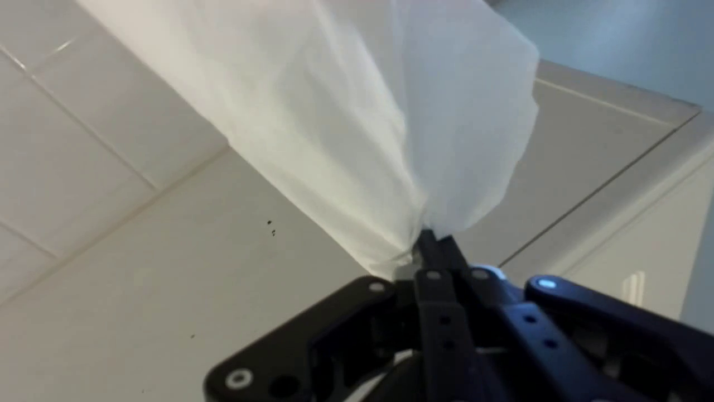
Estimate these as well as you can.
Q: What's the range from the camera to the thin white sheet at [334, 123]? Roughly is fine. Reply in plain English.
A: In this image, the depth of the thin white sheet at [334, 123] is roughly 17 centimetres.
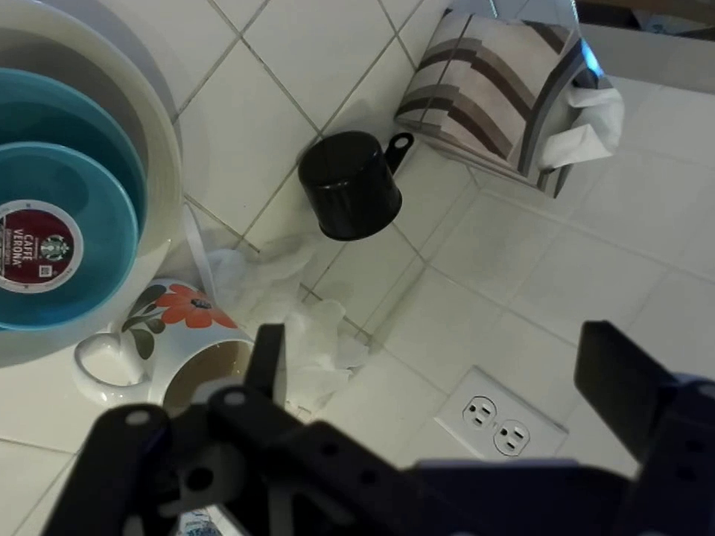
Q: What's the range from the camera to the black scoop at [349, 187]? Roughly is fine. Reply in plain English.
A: In this image, the depth of the black scoop at [349, 187] is roughly 43 centimetres.
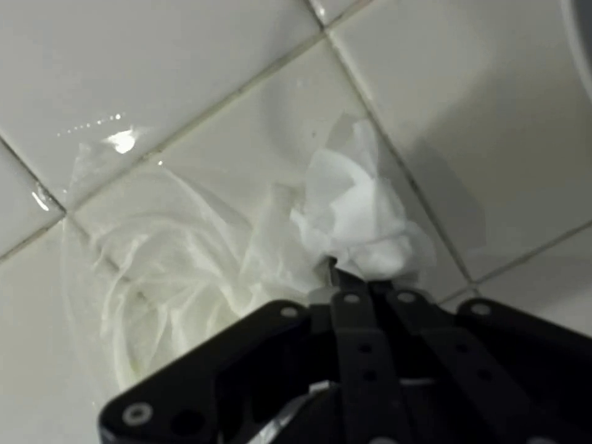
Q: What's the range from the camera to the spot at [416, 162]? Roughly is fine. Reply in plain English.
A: In this image, the depth of the spot at [416, 162] is roughly 17 centimetres.
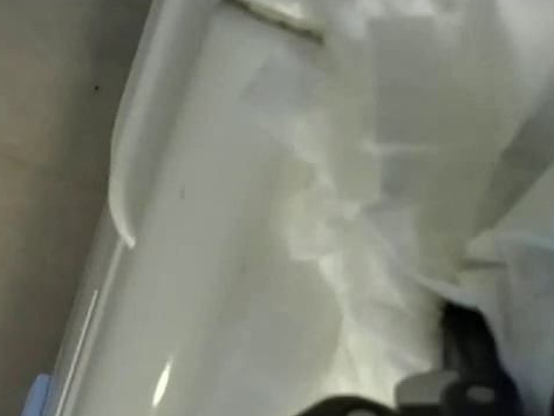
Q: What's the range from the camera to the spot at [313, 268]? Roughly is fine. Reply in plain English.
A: In this image, the depth of the spot at [313, 268] is roughly 16 centimetres.
